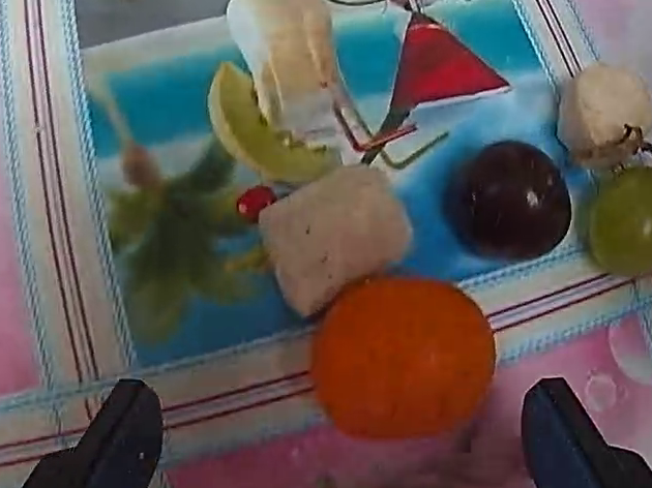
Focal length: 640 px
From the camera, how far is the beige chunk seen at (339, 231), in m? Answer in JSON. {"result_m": 0.123}
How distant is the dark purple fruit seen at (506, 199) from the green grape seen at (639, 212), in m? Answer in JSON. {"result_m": 0.037}
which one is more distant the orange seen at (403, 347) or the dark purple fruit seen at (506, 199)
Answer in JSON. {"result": "dark purple fruit"}
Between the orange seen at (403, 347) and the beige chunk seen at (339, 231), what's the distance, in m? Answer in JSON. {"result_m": 0.027}
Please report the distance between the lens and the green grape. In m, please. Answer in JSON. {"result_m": 0.141}
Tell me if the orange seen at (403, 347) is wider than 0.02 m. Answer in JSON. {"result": true}
